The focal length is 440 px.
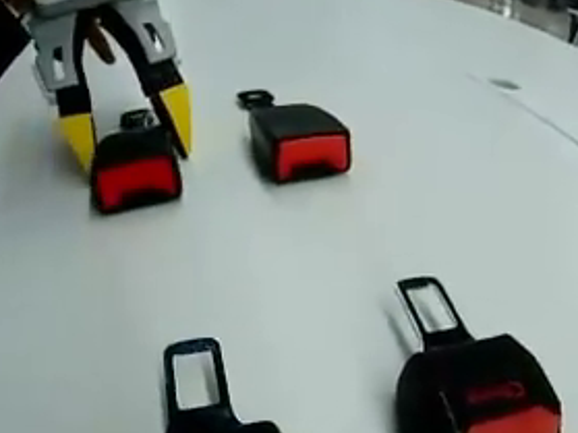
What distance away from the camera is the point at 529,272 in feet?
0.670

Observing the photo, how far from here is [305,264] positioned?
20.4 centimetres

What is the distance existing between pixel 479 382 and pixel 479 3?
6145 mm

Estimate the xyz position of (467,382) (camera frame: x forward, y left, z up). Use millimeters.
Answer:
(119, -56, -46)

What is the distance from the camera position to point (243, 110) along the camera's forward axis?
36.2 cm

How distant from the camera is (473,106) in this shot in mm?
394

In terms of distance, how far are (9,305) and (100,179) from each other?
0.085m

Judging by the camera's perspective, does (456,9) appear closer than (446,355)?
No

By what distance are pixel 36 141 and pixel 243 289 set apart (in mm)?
276

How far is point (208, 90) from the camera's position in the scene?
0.413 metres

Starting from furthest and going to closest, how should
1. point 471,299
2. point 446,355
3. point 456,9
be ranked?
point 456,9 > point 471,299 > point 446,355

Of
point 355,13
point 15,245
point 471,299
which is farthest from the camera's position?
point 355,13

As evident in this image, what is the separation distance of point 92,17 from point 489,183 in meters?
0.296

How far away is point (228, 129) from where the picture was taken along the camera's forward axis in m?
0.330

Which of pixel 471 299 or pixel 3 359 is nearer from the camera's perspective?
pixel 3 359

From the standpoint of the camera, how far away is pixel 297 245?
0.216 metres

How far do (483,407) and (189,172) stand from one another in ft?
0.723

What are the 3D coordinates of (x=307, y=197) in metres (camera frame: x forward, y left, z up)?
(0.251, -0.011, 0.011)

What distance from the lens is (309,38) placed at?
0.598 metres

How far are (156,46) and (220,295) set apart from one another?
187 millimetres

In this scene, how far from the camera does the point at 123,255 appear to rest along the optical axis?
21.0 cm

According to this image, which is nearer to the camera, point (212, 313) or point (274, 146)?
point (212, 313)

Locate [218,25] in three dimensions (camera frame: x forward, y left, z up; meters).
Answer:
(0.709, 0.105, 0.336)
